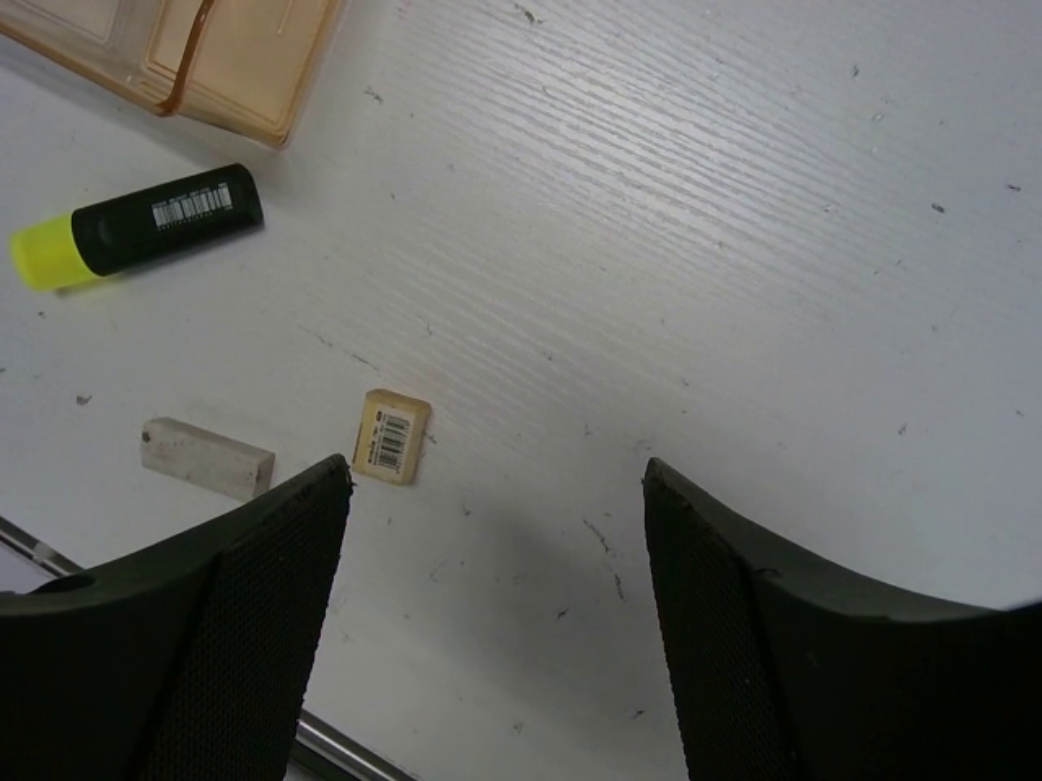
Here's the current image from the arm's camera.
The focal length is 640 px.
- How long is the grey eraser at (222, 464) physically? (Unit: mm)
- 57 mm.
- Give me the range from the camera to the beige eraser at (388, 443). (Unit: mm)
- 240 mm.
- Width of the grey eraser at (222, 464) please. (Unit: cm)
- 2.2 cm.
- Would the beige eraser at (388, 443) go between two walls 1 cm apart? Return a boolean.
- False
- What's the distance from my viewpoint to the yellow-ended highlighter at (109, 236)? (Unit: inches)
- 9.7 in.
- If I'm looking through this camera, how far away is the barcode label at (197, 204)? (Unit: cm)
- 24.0 cm.
